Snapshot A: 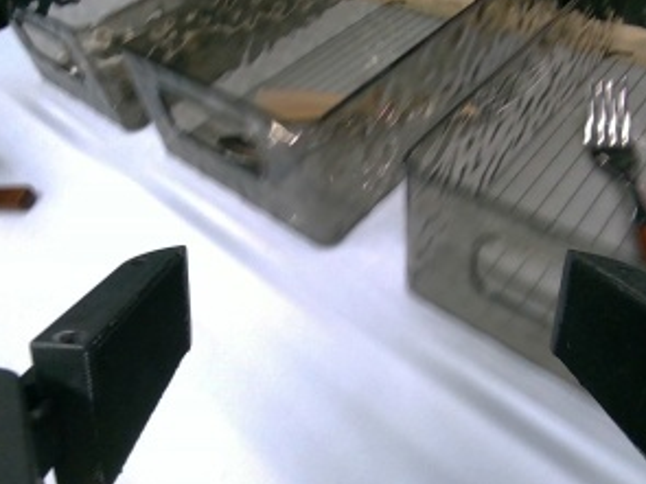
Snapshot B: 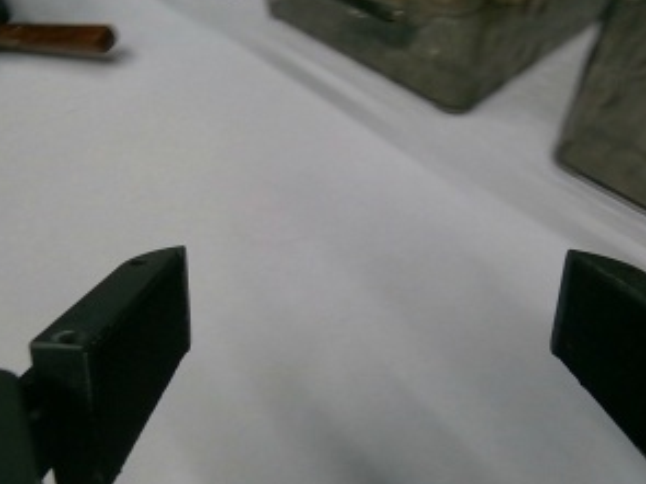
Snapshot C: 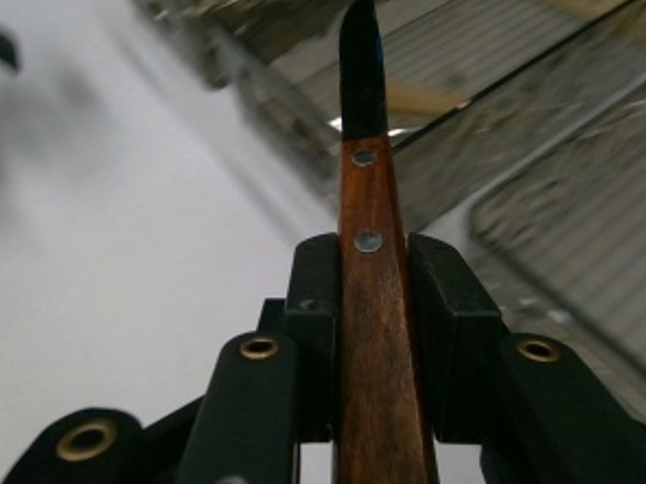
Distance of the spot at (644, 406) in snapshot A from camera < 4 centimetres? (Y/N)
N

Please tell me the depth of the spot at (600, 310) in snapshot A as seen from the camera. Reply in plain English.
It's about 8.4 centimetres away.

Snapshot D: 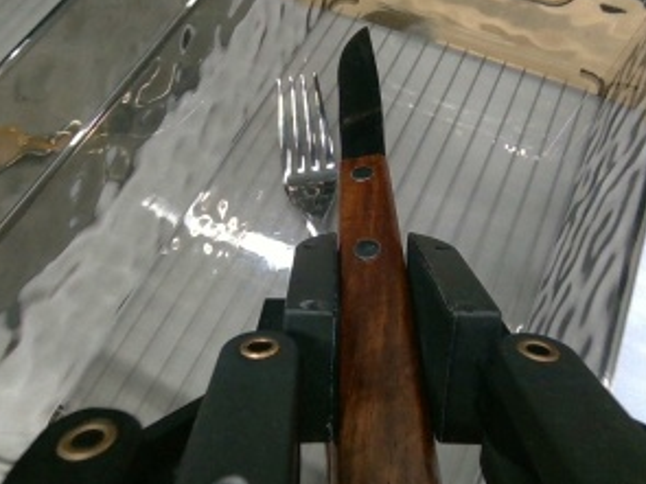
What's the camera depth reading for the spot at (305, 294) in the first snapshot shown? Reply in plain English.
23.1 centimetres or so.

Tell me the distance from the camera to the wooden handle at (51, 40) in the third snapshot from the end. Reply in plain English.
It's about 27.0 centimetres away.

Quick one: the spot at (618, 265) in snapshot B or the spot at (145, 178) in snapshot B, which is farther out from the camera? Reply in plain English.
The spot at (145, 178) in snapshot B sits farther back.

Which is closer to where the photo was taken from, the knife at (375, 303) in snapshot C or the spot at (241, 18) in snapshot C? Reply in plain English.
The knife at (375, 303) in snapshot C is closer.

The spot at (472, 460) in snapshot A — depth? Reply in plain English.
17.4 centimetres, roughly.

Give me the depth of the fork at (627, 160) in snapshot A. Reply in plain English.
Its depth is about 25.9 centimetres.

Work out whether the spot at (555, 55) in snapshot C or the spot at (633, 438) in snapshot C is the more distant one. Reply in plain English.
The spot at (555, 55) in snapshot C is more distant.

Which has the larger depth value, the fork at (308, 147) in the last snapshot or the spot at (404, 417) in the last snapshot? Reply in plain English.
It's the fork at (308, 147) in the last snapshot.

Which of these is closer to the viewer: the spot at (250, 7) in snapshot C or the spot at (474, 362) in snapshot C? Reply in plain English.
It looks like the spot at (474, 362) in snapshot C is nearer.

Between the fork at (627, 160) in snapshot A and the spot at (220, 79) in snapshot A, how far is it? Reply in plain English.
Somewhere around 28.0 centimetres.

